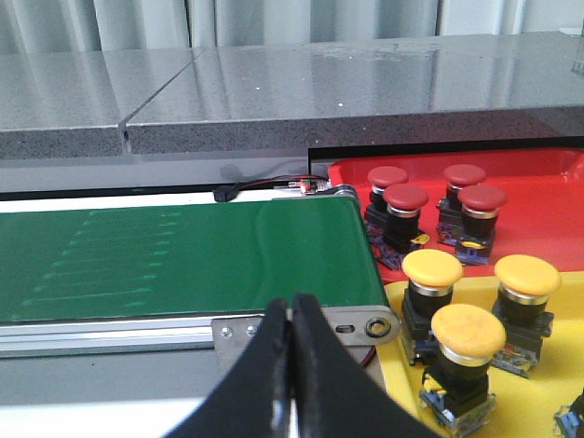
From the camera's point of view, is the green belt at pixel (180, 254) more than 20 cm away? Reply YES or NO.
YES
What's the difference between how far the red tray at pixel (551, 167) is and how far the yellow tray at pixel (541, 405) is from the camera?
28.4 cm
Distance between the red tray at pixel (551, 167) and the yellow tray at pixel (541, 405) please
37.7 cm
Estimate the camera's range to pixel (555, 415).
27.2 cm
What's farther from the viewpoint: pixel (379, 24) or pixel (498, 277)?
pixel (379, 24)
